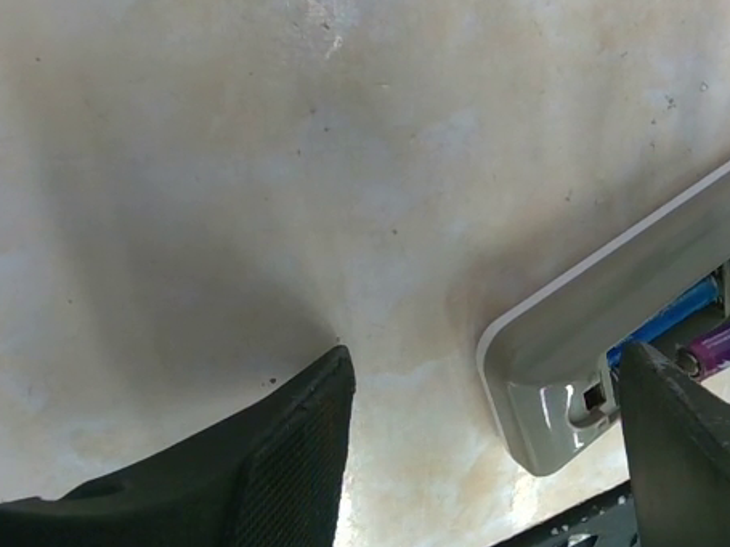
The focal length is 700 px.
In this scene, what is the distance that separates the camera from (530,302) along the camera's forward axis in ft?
0.553

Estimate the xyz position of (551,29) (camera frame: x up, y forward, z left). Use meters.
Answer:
(0.054, 0.148, -0.041)

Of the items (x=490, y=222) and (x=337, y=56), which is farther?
(x=490, y=222)

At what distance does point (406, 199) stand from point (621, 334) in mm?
64

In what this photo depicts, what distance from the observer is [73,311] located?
0.416 feet

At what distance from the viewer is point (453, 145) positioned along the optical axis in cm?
14.8

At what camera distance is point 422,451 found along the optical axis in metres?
0.177

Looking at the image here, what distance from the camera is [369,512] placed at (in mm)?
176

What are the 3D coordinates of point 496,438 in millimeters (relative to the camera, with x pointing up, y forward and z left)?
(-46, 188, -36)

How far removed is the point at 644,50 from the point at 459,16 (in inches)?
2.19

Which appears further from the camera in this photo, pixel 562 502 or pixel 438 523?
pixel 562 502

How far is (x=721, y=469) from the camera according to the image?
79 mm

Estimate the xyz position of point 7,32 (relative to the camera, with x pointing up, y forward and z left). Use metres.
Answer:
(0.034, 0.108, 0.050)

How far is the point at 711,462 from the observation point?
3.24 inches

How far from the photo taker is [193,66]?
0.395ft

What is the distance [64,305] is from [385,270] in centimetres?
6.0

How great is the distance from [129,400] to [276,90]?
0.063 m

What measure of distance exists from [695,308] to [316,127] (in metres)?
0.113

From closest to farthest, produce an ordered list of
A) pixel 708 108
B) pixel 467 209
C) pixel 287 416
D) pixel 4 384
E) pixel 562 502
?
1. pixel 287 416
2. pixel 4 384
3. pixel 467 209
4. pixel 708 108
5. pixel 562 502

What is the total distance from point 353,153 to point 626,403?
0.074 meters

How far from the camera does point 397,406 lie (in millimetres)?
168

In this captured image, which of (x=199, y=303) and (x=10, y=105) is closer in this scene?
(x=10, y=105)

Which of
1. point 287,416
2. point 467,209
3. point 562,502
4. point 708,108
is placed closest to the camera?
point 287,416
